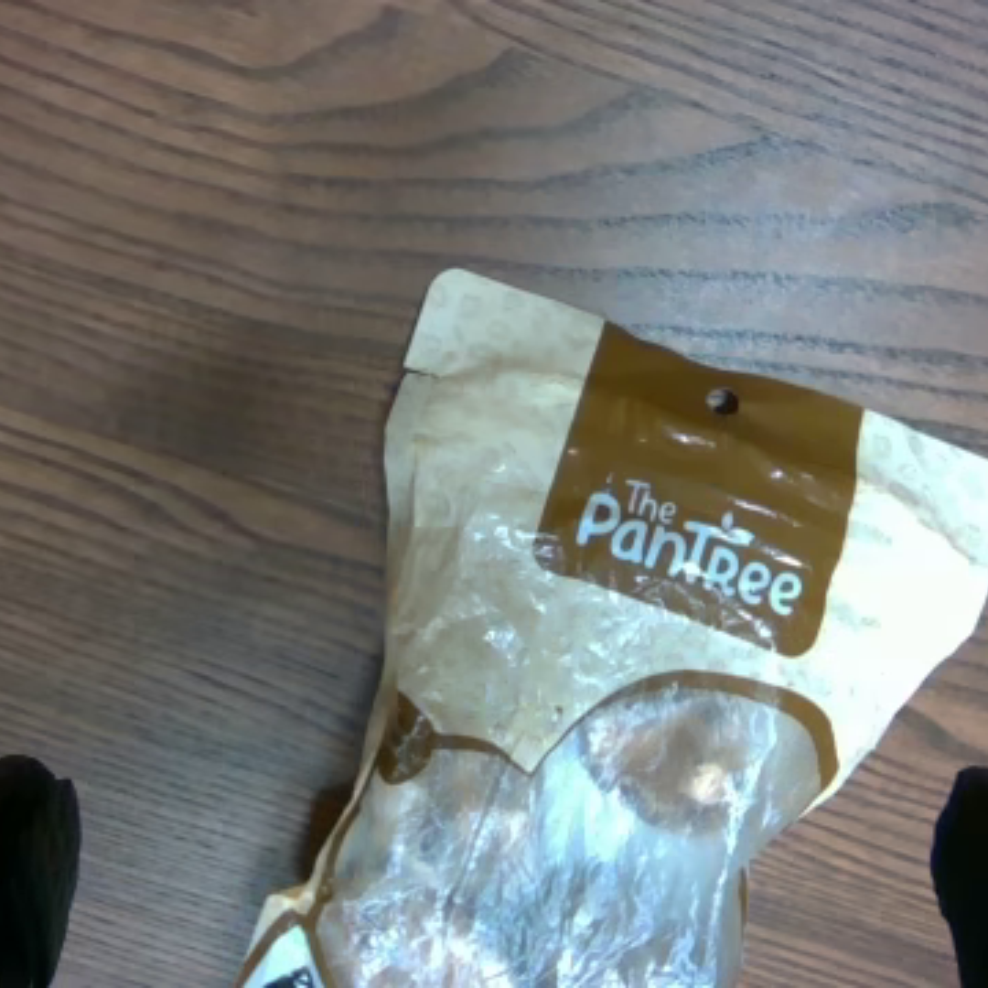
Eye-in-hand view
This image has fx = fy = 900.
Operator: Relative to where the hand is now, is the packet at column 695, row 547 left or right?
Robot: Right
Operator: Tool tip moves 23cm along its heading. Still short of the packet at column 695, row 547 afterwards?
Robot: No
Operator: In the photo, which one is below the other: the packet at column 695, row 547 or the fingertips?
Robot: The fingertips
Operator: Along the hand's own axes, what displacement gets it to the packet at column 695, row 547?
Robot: Right: 4.8cm / down: 2.9cm / forward: 10.9cm
